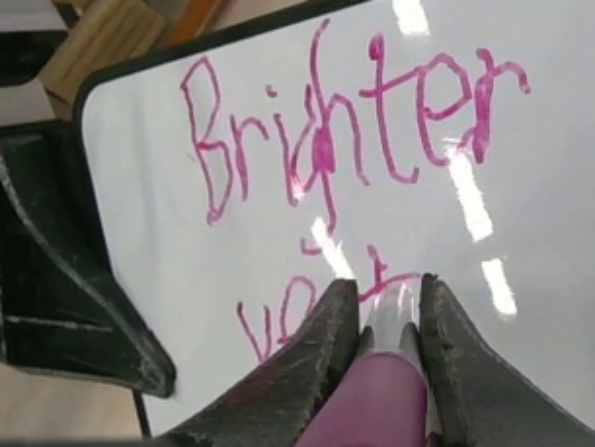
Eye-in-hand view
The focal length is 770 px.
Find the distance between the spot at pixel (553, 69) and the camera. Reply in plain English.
The z-distance from the camera to the spot at pixel (553, 69) is 191 mm.
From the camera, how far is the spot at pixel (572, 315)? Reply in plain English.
From the viewpoint of this photo, the spot at pixel (572, 315) is 198 mm away.
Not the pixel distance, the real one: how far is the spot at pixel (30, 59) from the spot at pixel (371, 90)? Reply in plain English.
The estimated distance from the spot at pixel (371, 90) to the spot at pixel (30, 59) is 175 mm.
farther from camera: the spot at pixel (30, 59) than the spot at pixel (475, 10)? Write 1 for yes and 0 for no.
1
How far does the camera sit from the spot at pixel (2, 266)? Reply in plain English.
The distance between the camera and the spot at pixel (2, 266) comes out to 333 mm.
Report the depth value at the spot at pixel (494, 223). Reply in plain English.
The spot at pixel (494, 223) lies at roughly 211 mm from the camera.
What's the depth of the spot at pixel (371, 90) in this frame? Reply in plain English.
The camera sees the spot at pixel (371, 90) at a depth of 231 mm.
